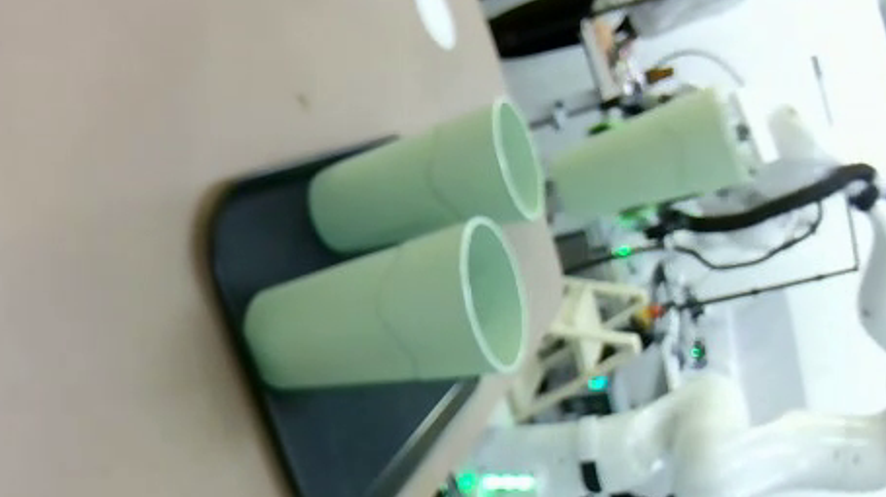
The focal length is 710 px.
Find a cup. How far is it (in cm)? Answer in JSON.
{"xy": [419, 184], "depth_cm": 47.6}
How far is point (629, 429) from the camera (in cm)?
93.8
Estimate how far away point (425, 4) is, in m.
0.820
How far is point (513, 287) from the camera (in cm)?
42.8
